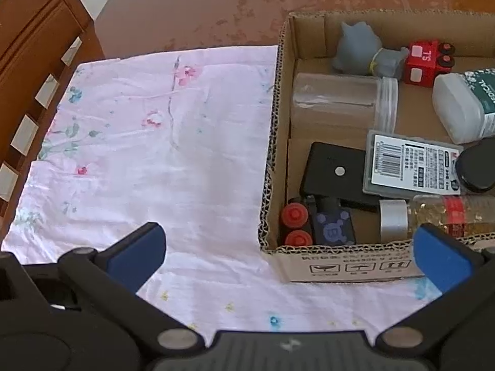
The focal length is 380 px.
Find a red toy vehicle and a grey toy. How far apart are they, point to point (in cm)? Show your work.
Red toy vehicle: at (429, 58), depth: about 36.0 cm
Grey toy: at (361, 54), depth: about 35.8 cm
Difference across the image: about 7.1 cm
Depth difference = 36.0 - 35.8 = 0.2 cm
Total distance = sqrt(difference across the image^2 + depth difference^2) = sqrt(7.1^2 + 0.2^2) = 7.1 cm
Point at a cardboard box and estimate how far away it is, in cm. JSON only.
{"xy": [487, 40], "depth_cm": 37.9}
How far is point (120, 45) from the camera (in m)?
0.49
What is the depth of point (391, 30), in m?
0.38
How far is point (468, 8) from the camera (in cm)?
47.6
